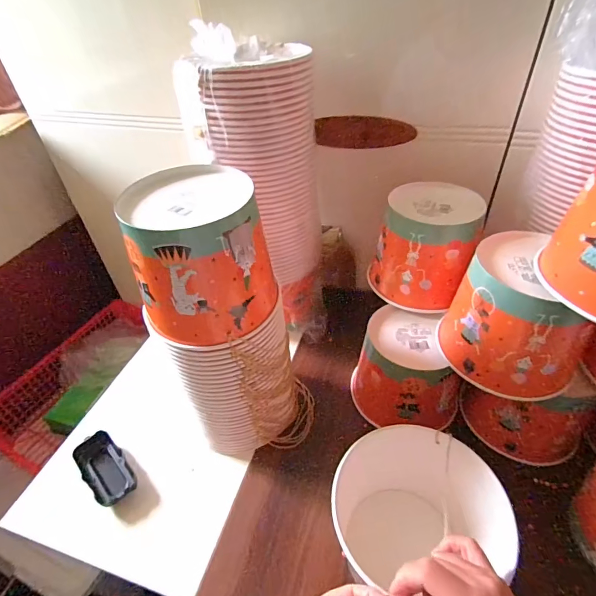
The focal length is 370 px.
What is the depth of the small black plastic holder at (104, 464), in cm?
50.6
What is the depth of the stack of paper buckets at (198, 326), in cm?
46.1
